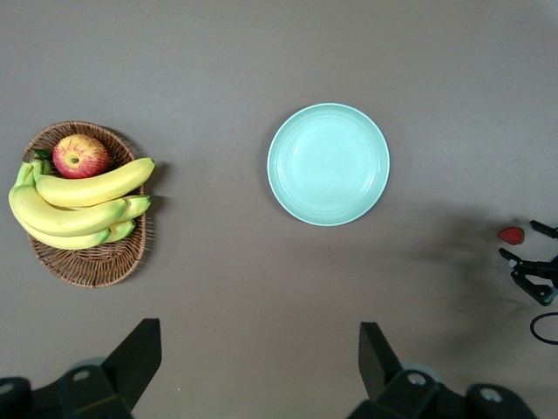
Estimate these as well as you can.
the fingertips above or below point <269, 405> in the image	above
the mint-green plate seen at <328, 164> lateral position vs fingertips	9 cm to the right
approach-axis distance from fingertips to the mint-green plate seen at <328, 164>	42 cm
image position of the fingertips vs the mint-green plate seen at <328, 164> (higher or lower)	lower
